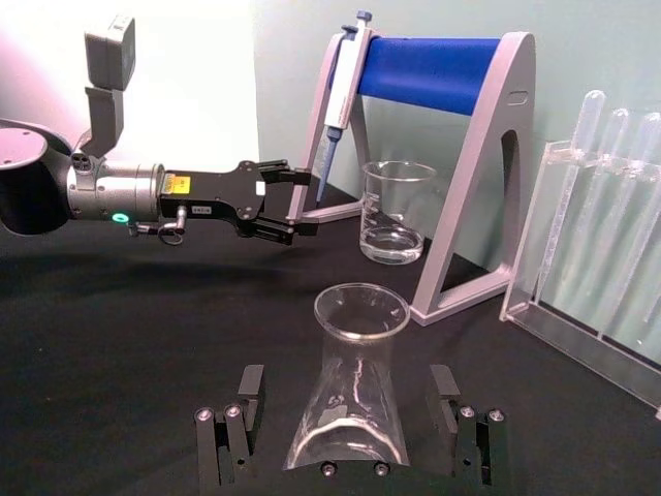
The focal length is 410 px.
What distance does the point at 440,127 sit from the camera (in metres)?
0.559

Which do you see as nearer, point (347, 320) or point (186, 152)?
point (347, 320)

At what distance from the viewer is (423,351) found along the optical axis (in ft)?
1.256

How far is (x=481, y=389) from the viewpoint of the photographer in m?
0.342

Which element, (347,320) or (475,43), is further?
(475,43)

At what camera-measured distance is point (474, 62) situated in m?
0.373

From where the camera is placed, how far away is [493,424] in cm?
13.2

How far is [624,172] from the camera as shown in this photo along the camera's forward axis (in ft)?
1.027

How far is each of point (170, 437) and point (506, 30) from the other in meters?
0.507

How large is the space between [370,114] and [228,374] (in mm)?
492

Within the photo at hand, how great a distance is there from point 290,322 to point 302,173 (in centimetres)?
15.7

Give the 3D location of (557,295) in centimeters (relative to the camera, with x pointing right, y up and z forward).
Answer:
(25.6, -5.2, 45.1)

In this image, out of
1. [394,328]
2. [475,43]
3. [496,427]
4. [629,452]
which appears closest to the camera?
[496,427]

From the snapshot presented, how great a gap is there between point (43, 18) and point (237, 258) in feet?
2.321

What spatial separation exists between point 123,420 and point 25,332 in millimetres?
173

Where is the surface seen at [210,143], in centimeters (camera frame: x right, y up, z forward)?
(-30.8, 27.5, 106.1)

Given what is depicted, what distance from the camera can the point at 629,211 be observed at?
1.223ft

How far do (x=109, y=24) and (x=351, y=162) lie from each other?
0.521m

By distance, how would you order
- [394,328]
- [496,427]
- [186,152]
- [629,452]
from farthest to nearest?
1. [186,152]
2. [629,452]
3. [394,328]
4. [496,427]

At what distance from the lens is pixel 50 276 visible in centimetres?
48.4

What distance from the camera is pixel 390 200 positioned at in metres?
0.494

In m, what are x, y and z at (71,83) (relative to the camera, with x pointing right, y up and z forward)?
(-0.555, 0.358, 0.873)
